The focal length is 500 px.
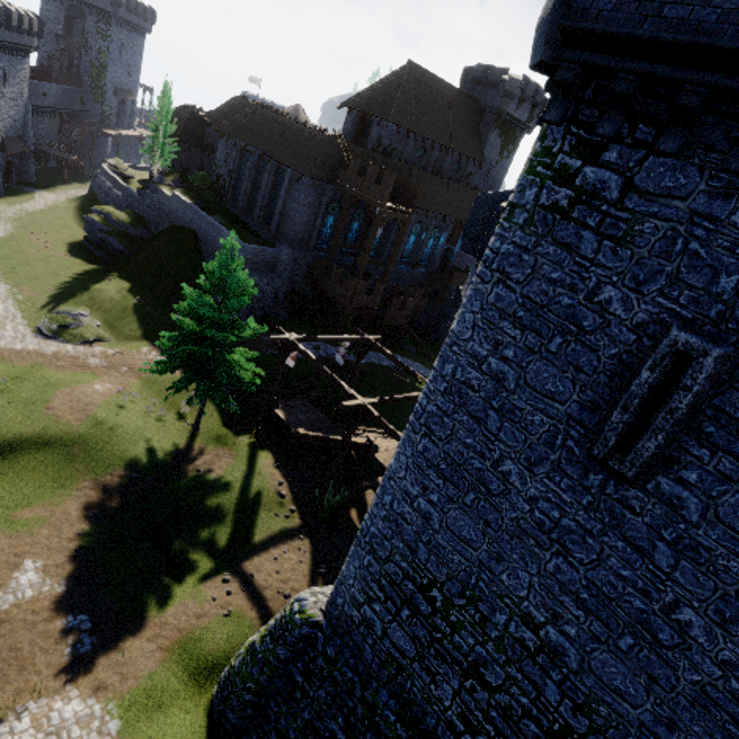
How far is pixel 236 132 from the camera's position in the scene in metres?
46.2

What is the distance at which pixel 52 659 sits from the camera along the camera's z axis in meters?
15.5

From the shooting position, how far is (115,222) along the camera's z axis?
47613mm

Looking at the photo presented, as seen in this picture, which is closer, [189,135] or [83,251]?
[83,251]

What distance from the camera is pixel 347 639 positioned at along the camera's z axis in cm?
1314

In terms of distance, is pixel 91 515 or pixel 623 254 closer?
pixel 623 254

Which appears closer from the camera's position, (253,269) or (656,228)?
(656,228)

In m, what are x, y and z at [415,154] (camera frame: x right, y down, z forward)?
(4.43, -20.94, 49.50)

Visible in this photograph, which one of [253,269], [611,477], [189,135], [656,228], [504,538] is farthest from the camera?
[189,135]

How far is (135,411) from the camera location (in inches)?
1081

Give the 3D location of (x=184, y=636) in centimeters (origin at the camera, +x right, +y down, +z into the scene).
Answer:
(-655, 944, 1748)

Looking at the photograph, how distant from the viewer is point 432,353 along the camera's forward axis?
5507cm

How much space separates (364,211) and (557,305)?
3873 centimetres

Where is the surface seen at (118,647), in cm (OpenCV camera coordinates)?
(-835, 924, 1640)

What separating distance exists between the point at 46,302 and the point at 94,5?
5535 centimetres

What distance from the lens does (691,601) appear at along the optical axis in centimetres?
756

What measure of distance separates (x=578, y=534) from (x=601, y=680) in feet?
8.15

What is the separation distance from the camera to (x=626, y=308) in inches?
317

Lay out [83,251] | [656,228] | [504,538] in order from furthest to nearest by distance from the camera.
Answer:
[83,251], [504,538], [656,228]

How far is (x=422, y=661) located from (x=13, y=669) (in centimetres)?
1278

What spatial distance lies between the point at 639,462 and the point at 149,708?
15.9 meters

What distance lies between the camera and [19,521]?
19819 mm

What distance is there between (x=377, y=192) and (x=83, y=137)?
53.3m
